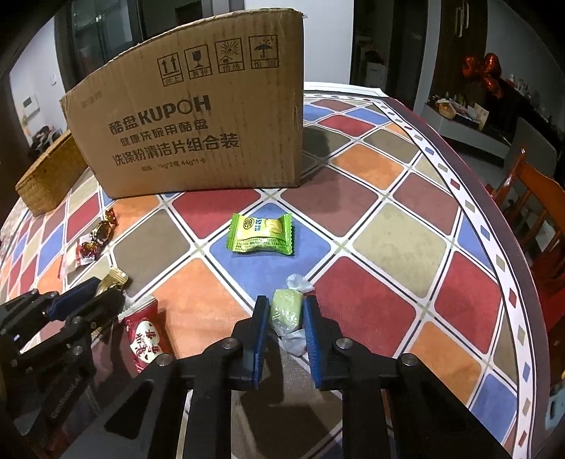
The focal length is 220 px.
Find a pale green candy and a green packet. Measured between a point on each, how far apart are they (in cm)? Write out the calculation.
Pale green candy: at (287, 311), depth ≈ 11.9 cm
Green packet: at (261, 235), depth ≈ 14.7 cm
Gap in the image plane ≈ 4.7 cm
Depth gap = 14.7 − 11.9 = 2.8 cm
Total distance = √(gap in the image plane² + depth gap²) = √(4.7² + 2.8²) = 5.5 cm
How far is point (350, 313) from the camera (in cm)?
12.4
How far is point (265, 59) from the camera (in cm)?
9.6
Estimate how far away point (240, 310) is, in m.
0.128
